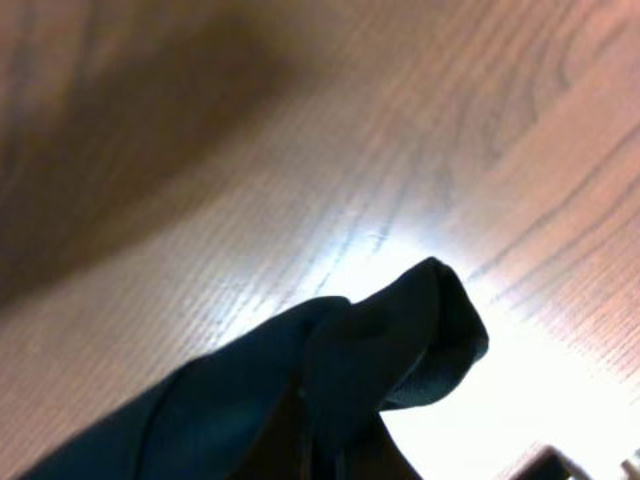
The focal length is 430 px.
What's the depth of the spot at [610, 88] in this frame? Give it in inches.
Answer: Approx. 9.1 inches.
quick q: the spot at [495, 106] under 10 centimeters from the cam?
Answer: No.
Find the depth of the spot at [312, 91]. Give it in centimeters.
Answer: Approx. 21.2 centimeters.
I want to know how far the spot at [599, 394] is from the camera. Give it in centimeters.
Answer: Approx. 30.7 centimeters.
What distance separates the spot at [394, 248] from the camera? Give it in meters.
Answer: Approx. 0.246 meters.
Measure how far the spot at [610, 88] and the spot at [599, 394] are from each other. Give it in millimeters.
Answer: Approx. 212 millimeters.
